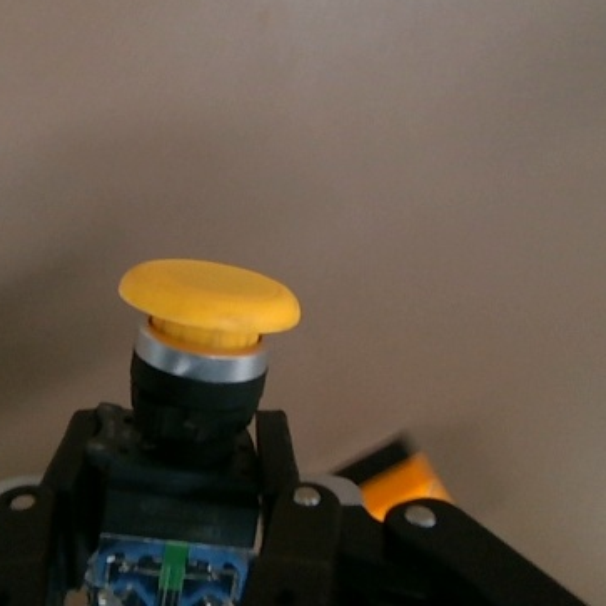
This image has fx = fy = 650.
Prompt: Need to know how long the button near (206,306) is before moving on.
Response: 3.9 cm

